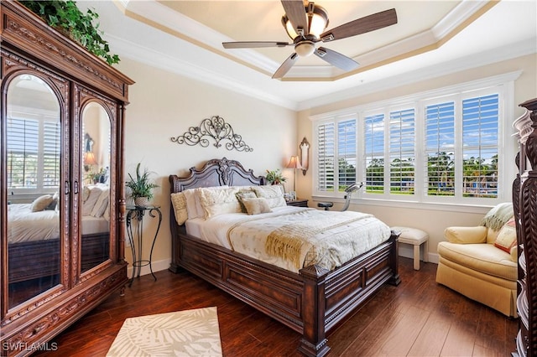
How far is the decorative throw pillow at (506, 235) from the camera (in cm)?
254.9
